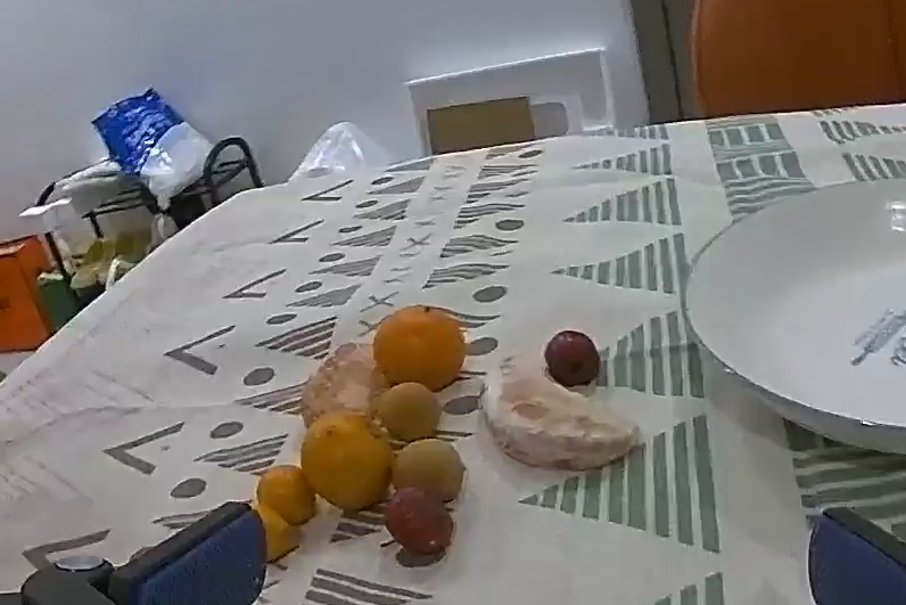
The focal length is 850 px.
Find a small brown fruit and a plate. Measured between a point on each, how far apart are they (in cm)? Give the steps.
Small brown fruit: at (429, 463), depth ≈ 31.7 cm
Plate: at (904, 313), depth ≈ 35.9 cm
Offset across the image ≈ 21.4 cm
Depth offset = 35.9 - 31.7 = 4.2 cm
Distance = √(offset across the image² + depth offset²) = √(21.4² + 4.2²) = 21.8 cm
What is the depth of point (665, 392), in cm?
35.5
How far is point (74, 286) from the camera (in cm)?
209.2
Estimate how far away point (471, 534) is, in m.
0.303
